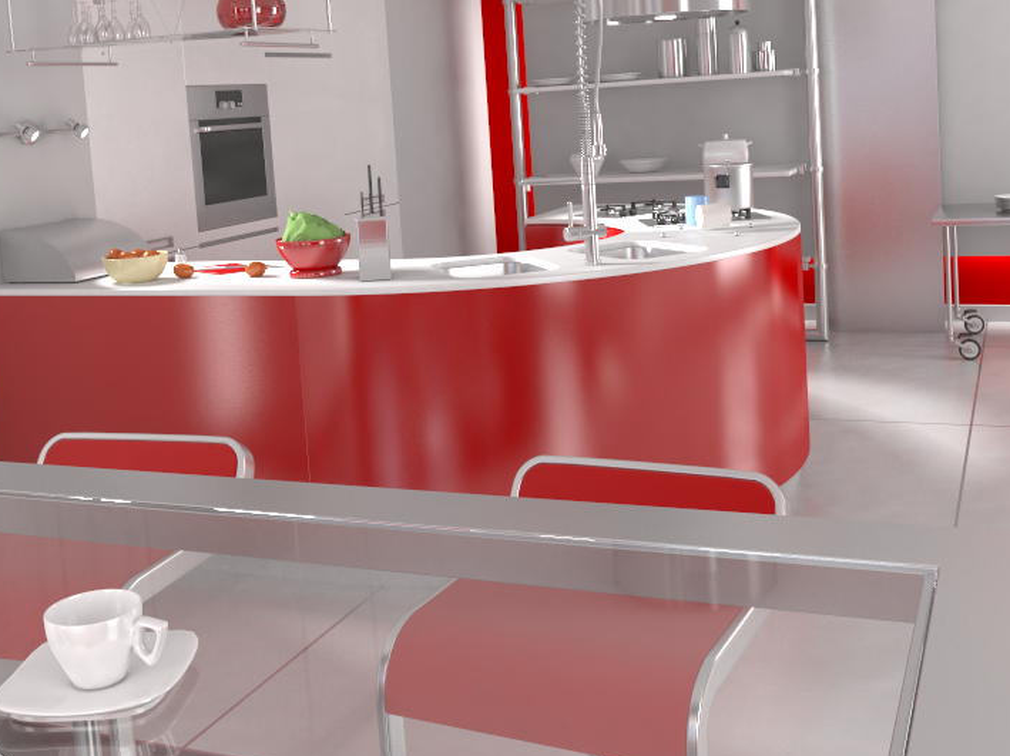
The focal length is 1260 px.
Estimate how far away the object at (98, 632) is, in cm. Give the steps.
Edge pixels: (44, 629), (167, 629)
Real span: about 8.1 cm
Span in pixels = 167 - 44 = 123 px
Depth = focal length * real span / span in pixels = 1260 * 8.1 / 123 = 83.0 cm
